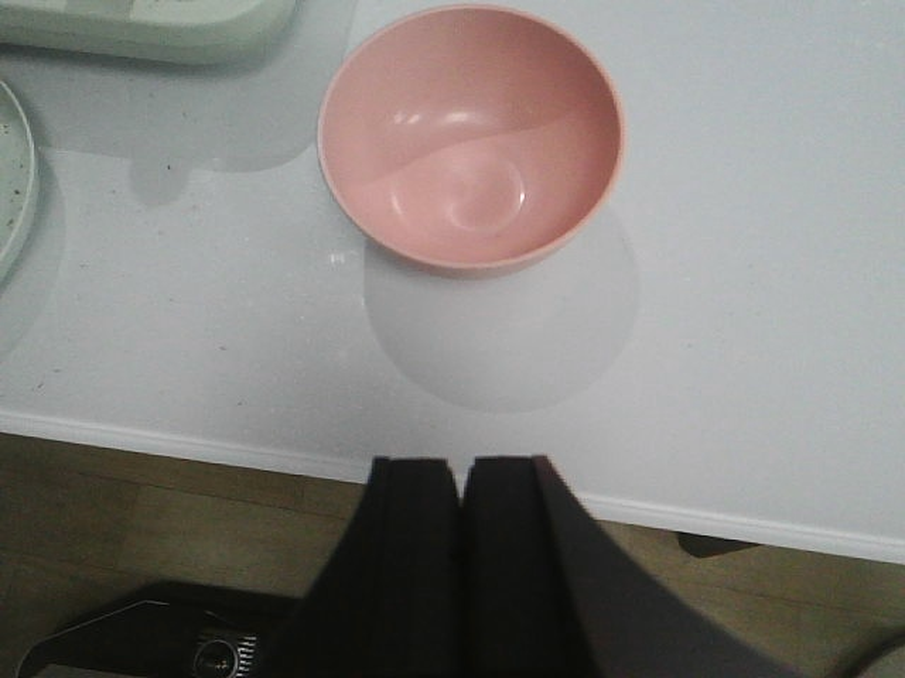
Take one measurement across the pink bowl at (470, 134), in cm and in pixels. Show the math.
Actual span ~ 12.7 cm
Edge pixels: (379, 240), (559, 31)
Span in the image = sqrt((559 - 379)**2 + (240 - 31)**2) = 276 px
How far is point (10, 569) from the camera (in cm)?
102.2
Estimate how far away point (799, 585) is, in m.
1.003
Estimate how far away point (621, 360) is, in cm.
33.0
